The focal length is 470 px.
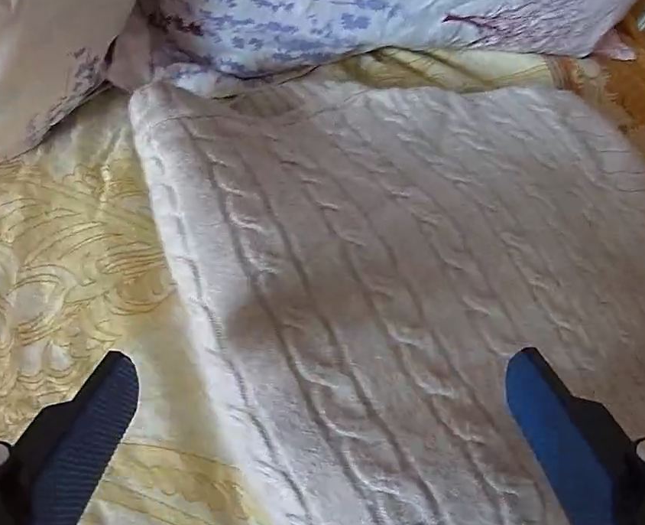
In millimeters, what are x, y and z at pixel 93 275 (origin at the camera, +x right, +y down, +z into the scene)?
(-94, 6, 177)

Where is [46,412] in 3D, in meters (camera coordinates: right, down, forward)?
(-0.057, 0.032, 0.081)

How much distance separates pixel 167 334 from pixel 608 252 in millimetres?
196

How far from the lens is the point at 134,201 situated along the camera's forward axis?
0.647 ft

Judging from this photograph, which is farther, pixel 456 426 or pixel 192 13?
pixel 192 13

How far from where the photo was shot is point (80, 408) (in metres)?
0.09

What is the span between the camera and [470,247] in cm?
17.1

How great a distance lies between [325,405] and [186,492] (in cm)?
6.9

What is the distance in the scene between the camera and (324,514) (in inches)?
4.40

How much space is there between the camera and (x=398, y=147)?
200 mm

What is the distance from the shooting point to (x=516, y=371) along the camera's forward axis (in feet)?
0.36

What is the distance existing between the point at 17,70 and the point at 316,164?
126 mm

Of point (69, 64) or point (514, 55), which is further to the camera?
point (514, 55)

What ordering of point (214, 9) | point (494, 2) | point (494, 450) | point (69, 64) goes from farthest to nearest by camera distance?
point (494, 2)
point (214, 9)
point (69, 64)
point (494, 450)

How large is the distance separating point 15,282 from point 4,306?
0.01 meters

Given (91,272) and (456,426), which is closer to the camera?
(456,426)

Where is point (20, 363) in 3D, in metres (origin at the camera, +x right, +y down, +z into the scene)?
(-0.118, 0.042, 0.154)

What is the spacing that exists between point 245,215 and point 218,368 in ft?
0.18

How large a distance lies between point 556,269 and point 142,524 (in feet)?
0.61

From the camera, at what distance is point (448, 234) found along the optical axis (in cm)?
17.1

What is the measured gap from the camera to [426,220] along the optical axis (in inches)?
6.82

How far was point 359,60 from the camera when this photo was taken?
0.27 meters

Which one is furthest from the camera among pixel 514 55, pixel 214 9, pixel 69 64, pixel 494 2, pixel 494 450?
pixel 514 55
